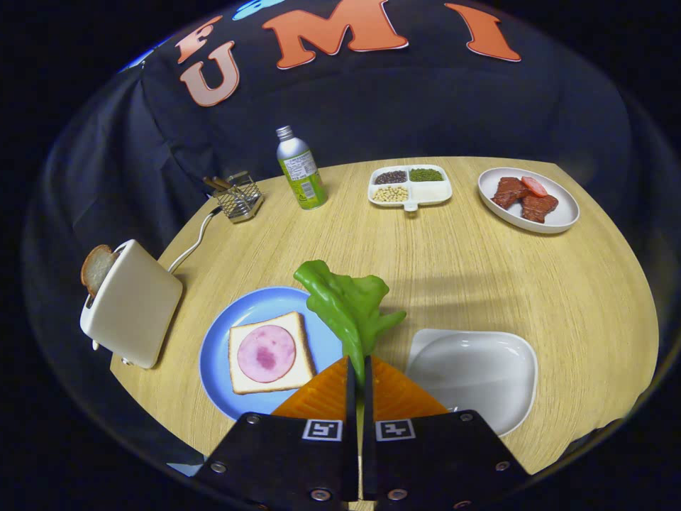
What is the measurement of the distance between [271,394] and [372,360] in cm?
16.4

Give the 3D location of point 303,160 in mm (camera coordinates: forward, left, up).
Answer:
(398, 72, 204)

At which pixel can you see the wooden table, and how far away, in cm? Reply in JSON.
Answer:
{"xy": [468, 262], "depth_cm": 28.2}

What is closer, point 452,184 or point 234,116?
point 452,184

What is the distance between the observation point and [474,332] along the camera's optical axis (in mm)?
198

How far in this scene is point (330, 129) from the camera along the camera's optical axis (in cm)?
60.9

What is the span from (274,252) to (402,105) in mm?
540

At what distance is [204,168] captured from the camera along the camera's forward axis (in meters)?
0.886

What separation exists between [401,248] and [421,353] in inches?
7.10

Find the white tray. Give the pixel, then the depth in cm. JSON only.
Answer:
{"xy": [475, 376], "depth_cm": 16.8}

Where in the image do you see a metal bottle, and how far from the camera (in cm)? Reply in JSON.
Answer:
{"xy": [301, 170], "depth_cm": 41.1}

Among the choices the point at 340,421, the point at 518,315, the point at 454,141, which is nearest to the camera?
the point at 340,421

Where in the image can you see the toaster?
(131, 305)

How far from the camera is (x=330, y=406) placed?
8.2 centimetres

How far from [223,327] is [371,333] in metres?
0.238

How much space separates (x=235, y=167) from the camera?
86.7 cm

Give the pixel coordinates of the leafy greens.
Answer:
[347, 305]

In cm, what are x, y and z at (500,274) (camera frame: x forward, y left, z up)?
(25.2, -20.8, -2.6)

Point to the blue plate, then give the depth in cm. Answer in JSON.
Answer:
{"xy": [220, 348], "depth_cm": 26.8}

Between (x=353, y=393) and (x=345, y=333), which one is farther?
(x=345, y=333)

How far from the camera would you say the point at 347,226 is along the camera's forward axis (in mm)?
411

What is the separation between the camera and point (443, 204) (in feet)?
1.260

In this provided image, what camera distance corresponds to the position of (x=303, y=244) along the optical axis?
41.1cm
